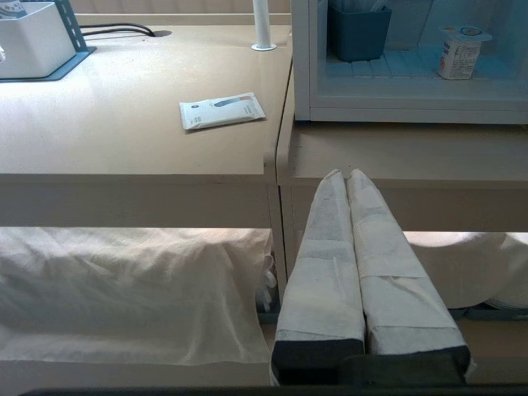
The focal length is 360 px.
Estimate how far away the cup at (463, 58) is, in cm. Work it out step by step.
Actual size ≈ 7.2 cm
Opposite edges: (462, 79), (467, 27)
Size in the image = √((467 - 462)² + (79 - 27)²) = 52 px
Distance from the camera = focal length × actual size / size in the image = 360 × 7.2 / 52 = 49.8 cm
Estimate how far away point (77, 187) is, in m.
0.46
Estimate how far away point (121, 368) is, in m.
0.81
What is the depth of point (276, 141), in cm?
45.6
